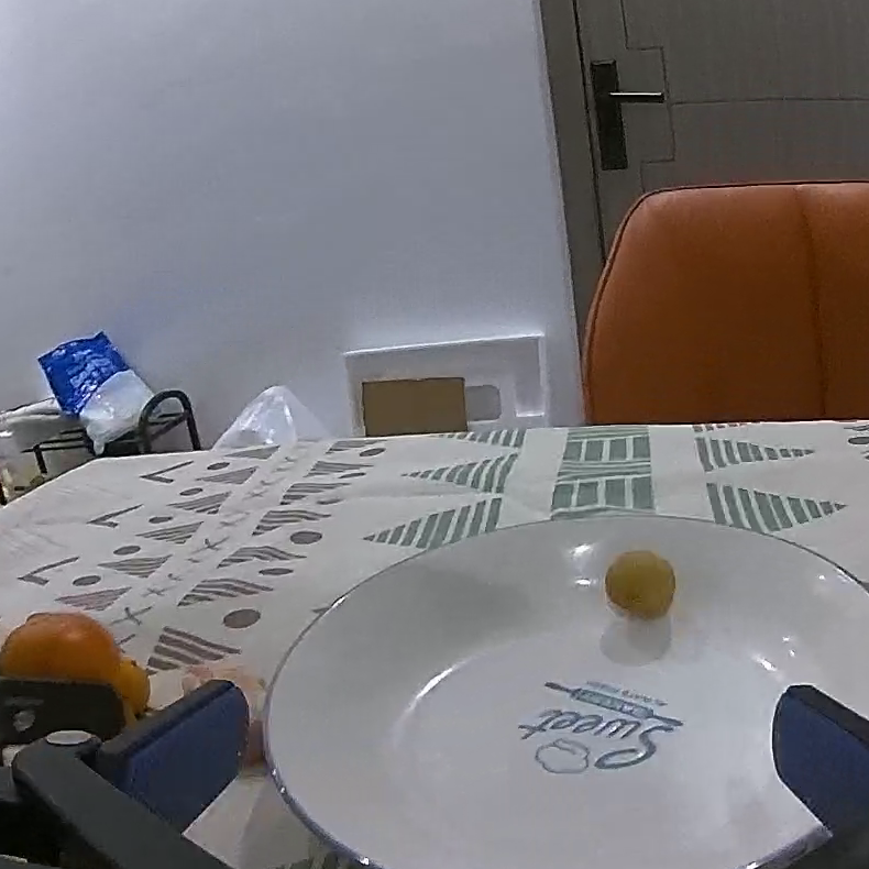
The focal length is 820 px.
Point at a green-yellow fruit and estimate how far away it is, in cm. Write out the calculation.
Position in the image: (638, 582)
Edge pixels: (605, 585), (674, 585)
Apparent size = 674 - 605 = 69 px
Physical size ≈ 2.7 cm
Depth = focal length · physical size / apparent size = 820 · 2.7 / 69 = 32.1 cm
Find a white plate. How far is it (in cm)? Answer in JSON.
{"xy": [473, 726], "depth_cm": 27.9}
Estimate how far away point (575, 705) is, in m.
0.285
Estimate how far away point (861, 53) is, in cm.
138.9
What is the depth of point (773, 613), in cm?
28.7
